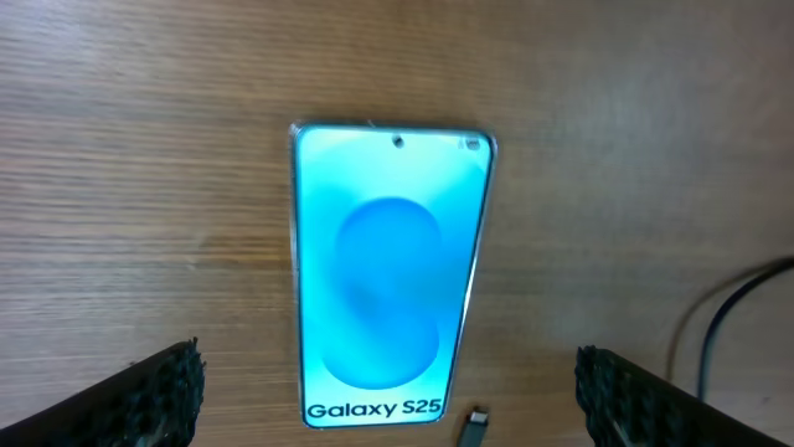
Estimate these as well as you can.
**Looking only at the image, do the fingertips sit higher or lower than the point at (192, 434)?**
higher

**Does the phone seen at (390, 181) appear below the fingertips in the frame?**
no

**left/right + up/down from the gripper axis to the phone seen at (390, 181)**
0.2 cm left, 2.3 cm up

